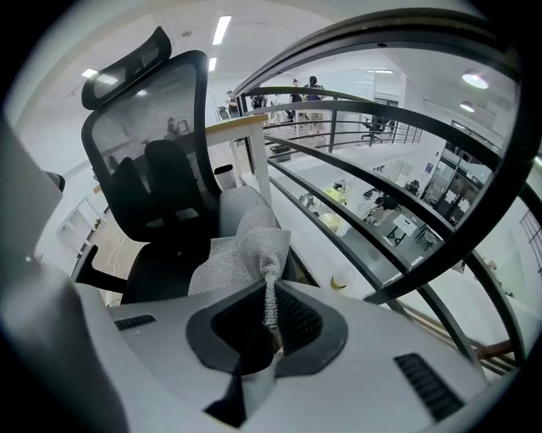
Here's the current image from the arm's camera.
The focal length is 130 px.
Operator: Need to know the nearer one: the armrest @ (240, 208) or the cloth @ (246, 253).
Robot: cloth
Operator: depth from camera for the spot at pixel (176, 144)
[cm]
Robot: 26.6
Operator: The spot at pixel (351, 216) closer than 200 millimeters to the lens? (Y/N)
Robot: N
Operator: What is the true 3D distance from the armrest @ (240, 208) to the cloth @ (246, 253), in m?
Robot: 0.080
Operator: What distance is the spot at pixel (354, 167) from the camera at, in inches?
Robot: 12.6
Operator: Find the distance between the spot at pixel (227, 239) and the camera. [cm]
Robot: 15.0
